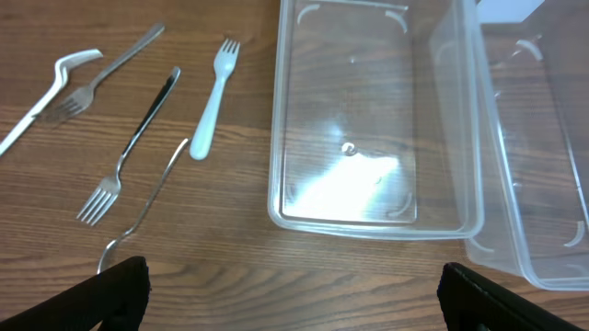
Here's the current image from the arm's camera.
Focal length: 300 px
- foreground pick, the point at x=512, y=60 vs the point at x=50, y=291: The point at x=50, y=291.
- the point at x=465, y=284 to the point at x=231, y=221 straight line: 11 inches.
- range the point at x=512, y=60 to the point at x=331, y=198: 12 inches.
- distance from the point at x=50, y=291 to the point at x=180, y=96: 10 inches.
